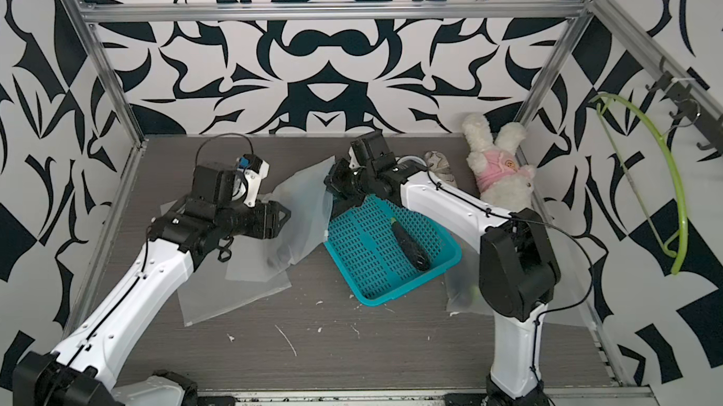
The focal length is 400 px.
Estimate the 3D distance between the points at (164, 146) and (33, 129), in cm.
42.1
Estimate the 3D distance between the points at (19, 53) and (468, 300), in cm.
105.6
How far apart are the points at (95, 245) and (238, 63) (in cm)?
61.1
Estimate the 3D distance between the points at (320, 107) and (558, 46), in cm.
63.8
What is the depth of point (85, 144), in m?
1.001
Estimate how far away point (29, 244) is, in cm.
80.0
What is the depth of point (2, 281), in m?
0.729
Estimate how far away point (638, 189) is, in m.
0.800
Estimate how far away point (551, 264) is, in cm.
54.5
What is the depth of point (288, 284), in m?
0.920
